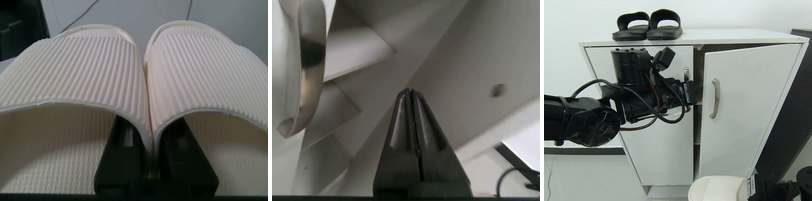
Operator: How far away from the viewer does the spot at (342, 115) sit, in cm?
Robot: 49.5
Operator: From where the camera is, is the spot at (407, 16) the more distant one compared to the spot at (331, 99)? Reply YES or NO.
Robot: NO.
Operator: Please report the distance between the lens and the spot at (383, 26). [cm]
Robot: 35.1
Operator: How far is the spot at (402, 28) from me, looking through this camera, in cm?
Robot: 33.8
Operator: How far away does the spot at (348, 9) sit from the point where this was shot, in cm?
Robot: 35.6
